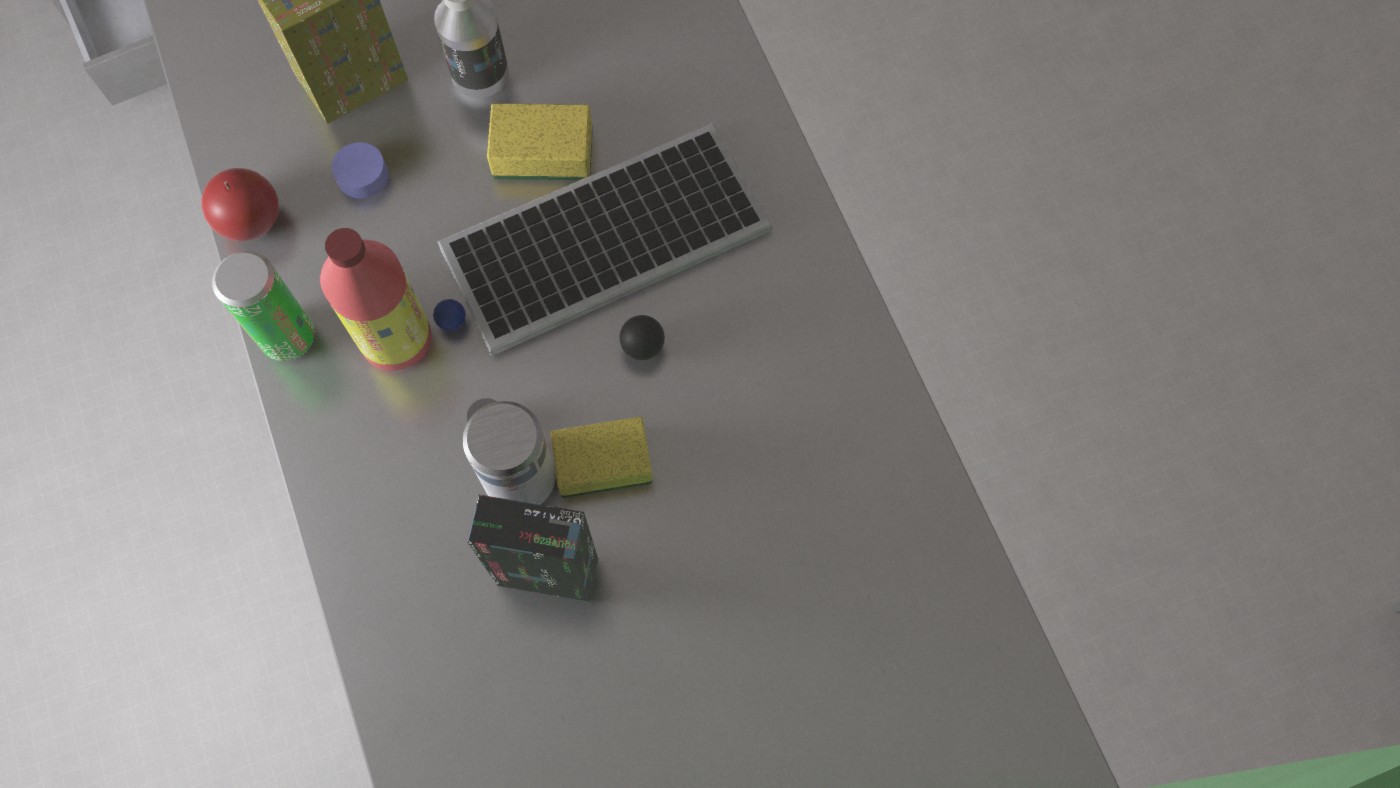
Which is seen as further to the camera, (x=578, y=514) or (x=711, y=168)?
(x=711, y=168)

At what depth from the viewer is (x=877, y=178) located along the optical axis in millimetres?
2213

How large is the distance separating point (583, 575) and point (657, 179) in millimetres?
421

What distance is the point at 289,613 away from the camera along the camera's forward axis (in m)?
1.946

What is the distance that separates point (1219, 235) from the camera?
7.148 ft

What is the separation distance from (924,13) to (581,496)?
1497mm

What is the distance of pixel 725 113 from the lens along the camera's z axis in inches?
51.59

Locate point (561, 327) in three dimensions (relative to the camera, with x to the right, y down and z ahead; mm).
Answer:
(-133, -64, 1227)

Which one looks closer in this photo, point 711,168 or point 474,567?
point 474,567

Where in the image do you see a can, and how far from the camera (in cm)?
(263, 305), 110.2 cm

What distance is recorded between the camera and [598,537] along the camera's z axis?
3.793 feet

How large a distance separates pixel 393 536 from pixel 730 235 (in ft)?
1.403

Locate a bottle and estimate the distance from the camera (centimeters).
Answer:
(374, 300), 108.0 centimeters

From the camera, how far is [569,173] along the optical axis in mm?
1269

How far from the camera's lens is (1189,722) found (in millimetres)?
1899

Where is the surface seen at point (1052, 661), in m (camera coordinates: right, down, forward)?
(0.309, 0.235, 1.120)

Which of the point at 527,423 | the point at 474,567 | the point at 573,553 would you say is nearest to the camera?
the point at 573,553

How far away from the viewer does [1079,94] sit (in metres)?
2.274

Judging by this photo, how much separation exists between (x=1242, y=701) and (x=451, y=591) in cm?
132.0
